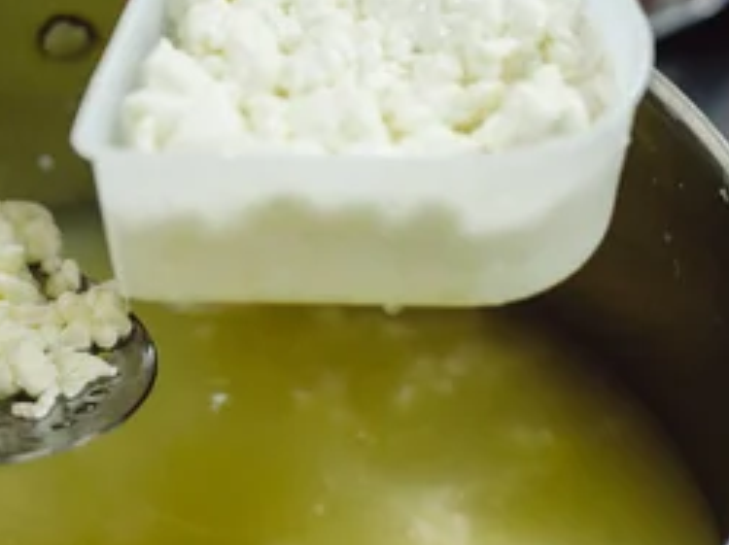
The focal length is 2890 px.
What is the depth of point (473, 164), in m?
0.548
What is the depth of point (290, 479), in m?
0.664
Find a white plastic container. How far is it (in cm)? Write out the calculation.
Pixel: (342, 190)
Edge pixels: (97, 173), (645, 85)
Apparent size = √((645 - 97)² + (173 - 85)²) = 555 px
Actual size ≈ 10.8 cm
Distance from the camera = focal length · actual size / apparent size = 2890 · 10.8 / 555 = 56.2 cm
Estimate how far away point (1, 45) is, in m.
0.685
